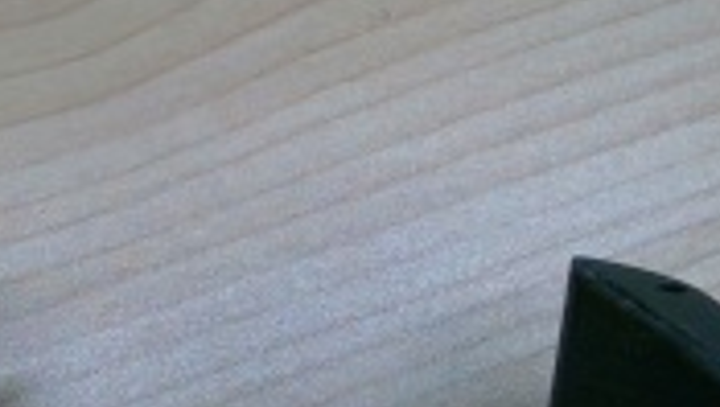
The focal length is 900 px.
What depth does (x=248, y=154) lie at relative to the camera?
0.126 meters

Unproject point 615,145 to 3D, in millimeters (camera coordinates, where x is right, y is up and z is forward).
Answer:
(35, 8, 138)

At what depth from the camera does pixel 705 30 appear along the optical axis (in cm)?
15.3

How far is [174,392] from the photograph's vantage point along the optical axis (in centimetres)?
10.5

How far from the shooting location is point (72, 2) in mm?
137

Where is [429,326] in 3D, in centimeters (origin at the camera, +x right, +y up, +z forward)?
(0.8, -1.6, 11.6)

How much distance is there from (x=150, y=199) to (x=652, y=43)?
0.268 feet

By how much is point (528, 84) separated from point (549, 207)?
0.022 m

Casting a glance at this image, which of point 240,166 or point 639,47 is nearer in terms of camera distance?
point 240,166

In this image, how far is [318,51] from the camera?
0.139 metres

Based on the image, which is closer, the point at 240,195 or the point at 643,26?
the point at 240,195

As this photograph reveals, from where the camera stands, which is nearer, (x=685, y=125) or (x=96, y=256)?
(x=96, y=256)

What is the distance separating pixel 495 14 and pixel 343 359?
65 millimetres

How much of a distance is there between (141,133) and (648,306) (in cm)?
7.4

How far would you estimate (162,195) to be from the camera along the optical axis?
0.395ft

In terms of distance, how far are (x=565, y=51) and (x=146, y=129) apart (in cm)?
6.5

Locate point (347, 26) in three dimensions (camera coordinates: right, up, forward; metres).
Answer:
(-0.003, 0.027, 0.143)

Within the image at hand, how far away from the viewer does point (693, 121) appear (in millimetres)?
143

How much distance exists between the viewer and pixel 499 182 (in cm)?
13.1

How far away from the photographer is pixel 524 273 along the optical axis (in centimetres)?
12.3
